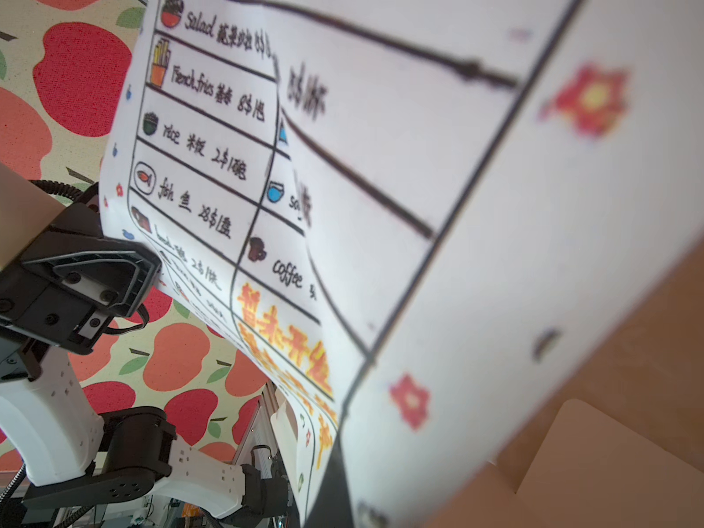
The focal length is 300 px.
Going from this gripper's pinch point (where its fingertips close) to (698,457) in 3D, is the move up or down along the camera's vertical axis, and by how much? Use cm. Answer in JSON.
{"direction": "down", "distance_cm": 9.7}

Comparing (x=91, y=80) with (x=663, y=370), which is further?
(x=91, y=80)

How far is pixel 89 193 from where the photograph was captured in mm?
176

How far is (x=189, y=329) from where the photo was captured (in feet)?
2.58

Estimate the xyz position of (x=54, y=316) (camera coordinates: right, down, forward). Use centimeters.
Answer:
(-17.3, 2.8, 17.4)

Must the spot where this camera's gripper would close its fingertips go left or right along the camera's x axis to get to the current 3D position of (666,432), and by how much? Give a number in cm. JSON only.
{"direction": "right", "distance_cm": 26.8}

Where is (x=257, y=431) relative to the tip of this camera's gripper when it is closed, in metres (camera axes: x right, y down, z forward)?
(-0.283, 0.416, 0.798)

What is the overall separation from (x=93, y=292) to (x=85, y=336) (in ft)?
0.11

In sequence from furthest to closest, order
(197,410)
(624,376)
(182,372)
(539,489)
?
(197,410), (182,372), (539,489), (624,376)

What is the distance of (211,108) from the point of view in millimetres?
105

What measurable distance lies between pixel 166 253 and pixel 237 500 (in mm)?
601

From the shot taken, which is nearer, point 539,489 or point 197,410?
point 539,489

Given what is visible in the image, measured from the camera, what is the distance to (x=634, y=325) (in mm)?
288

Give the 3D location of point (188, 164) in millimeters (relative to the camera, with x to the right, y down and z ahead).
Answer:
(-63, -36, 113)

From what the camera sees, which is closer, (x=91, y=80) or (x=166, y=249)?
(x=166, y=249)

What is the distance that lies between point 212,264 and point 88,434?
39.0 cm

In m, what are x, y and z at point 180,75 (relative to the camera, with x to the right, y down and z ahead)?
(-0.064, -0.066, 0.109)

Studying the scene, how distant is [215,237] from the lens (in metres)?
0.11

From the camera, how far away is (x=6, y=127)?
1.772ft

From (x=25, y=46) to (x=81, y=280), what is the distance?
2.178 ft

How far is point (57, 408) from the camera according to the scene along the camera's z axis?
0.949 feet

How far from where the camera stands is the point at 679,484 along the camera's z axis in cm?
23.7

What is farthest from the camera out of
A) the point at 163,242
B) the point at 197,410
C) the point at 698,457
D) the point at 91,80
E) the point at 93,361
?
the point at 197,410

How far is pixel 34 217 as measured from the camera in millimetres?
167

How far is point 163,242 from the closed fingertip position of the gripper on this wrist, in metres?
0.12

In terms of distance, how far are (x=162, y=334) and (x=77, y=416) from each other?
47.5 centimetres

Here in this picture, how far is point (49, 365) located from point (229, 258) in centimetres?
29.9
